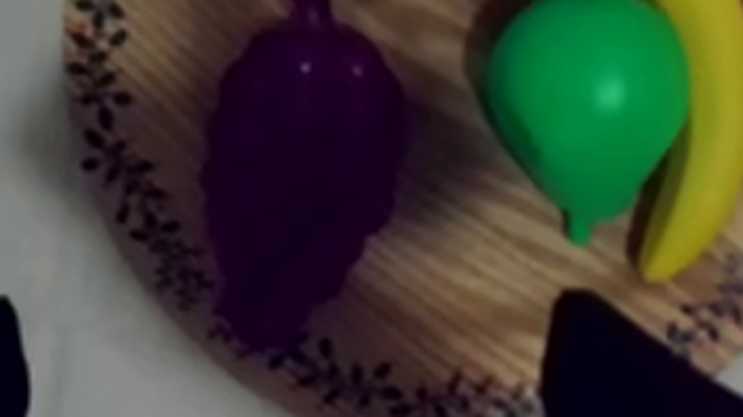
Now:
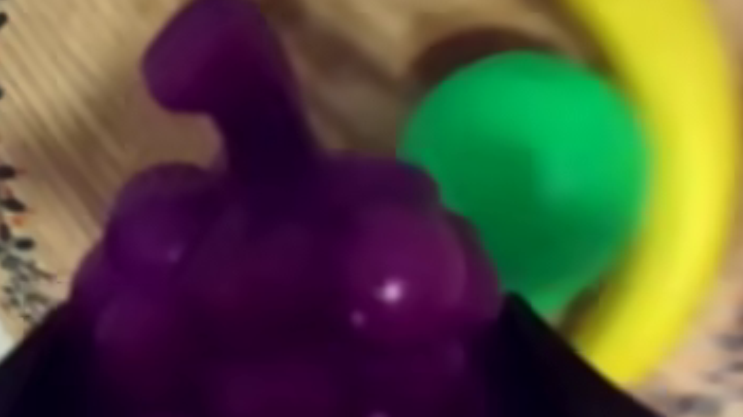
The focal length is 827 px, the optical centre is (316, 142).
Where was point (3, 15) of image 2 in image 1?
[122, 32]
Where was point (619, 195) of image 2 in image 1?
[663, 78]
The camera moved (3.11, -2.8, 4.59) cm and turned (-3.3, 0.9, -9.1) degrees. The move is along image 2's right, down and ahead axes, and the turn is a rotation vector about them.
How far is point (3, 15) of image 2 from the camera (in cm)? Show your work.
Match in image 1: (122, 32)
Lens distortion: too large to triangulate
Depth ≈ 24.2 cm
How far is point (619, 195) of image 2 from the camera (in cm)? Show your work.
Match in image 1: (663, 78)
Lens distortion: too large to triangulate
Depth ≈ 18.1 cm
